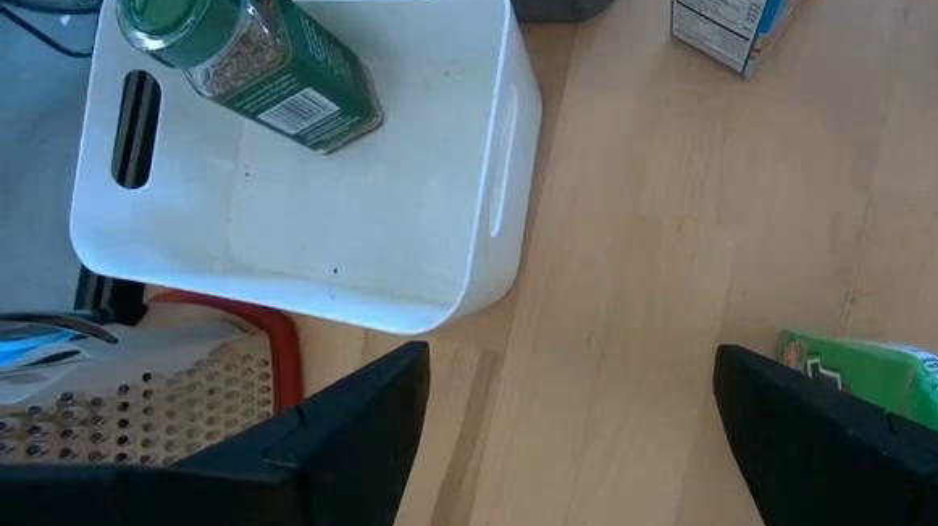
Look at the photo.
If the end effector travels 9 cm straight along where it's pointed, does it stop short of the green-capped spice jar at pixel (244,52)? yes
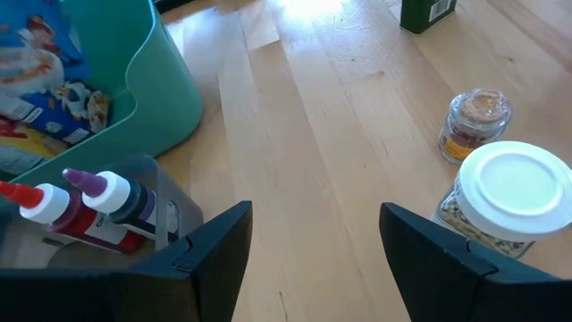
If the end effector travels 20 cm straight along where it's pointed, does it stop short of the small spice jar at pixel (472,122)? no
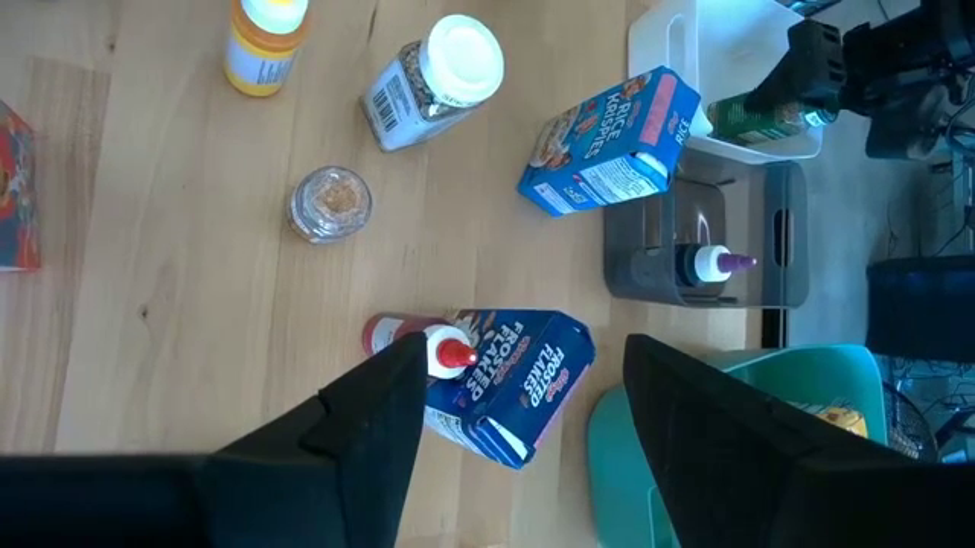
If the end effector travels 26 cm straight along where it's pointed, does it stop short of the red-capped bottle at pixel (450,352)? no
